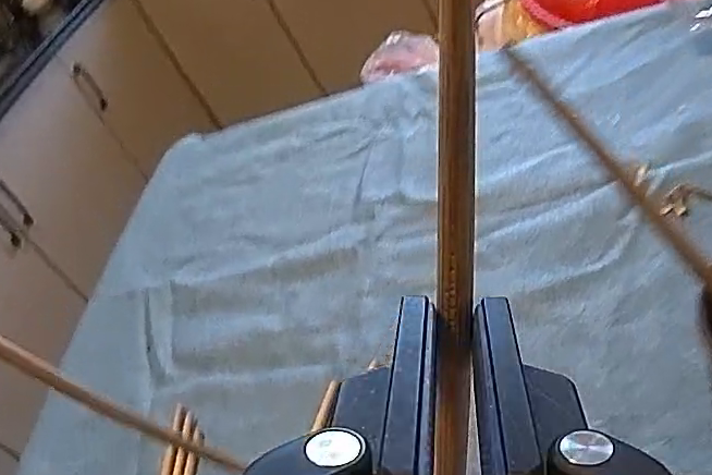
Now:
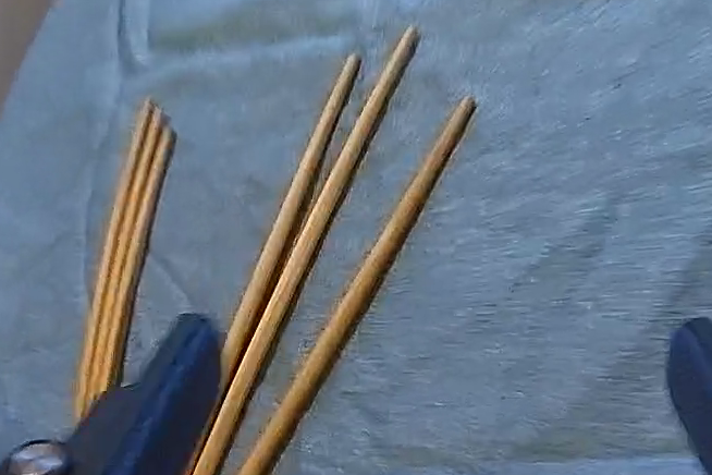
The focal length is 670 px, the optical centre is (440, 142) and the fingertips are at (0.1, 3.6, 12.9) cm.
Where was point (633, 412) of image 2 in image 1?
out of view
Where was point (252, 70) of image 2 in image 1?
[258, 389]
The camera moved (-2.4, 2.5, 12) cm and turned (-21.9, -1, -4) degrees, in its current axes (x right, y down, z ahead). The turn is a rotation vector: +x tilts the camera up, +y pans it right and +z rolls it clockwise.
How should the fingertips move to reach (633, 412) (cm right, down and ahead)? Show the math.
Match in image 1: out of view, so can't triangulate
Depth by eye ≈ 18.9 cm
Right of the camera ≈ 6.0 cm
Down from the camera ≈ 8.3 cm
From the fingertips = (right, down, depth) - fingertips = (6.0, 8.3, 18.9) - (0.1, 3.6, 12.9) = (5.9, 4.7, 6.0) cm
Is that point where the fingertips would close? no
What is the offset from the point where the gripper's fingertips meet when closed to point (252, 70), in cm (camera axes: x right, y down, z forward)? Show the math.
Match in image 1: (258, 389)
Lens distortion: too large to triangulate
Depth by eye ≈ 32.6 cm
Right of the camera ≈ -9.5 cm
Down from the camera ≈ -3.6 cm
From the fingertips = (right, down, depth) - fingertips = (-9.5, -3.6, 32.6) - (0.1, 3.6, 12.9) = (-9.6, -7.2, 19.7) cm
Is that point where the fingertips would close? no
